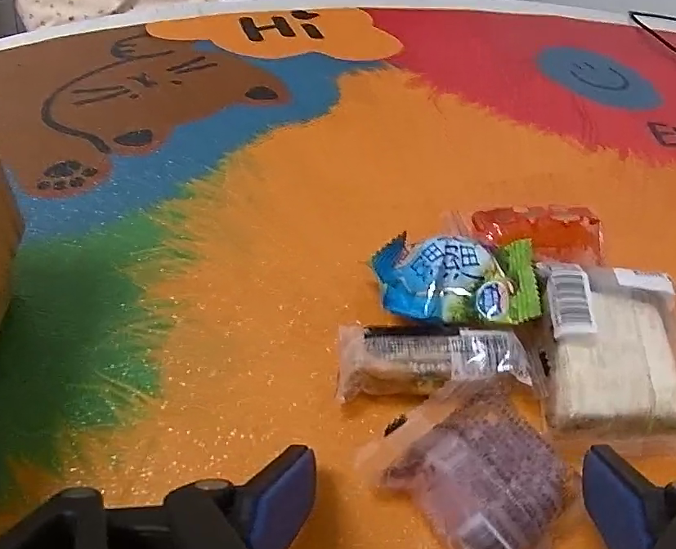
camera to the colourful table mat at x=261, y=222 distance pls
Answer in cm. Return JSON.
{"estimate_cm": 24.7}
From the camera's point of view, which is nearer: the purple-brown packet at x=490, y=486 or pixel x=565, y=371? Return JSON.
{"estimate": "purple-brown packet at x=490, y=486"}
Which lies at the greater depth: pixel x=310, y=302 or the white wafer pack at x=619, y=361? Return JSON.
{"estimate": "pixel x=310, y=302"}
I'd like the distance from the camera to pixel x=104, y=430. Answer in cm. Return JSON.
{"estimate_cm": 17.6}
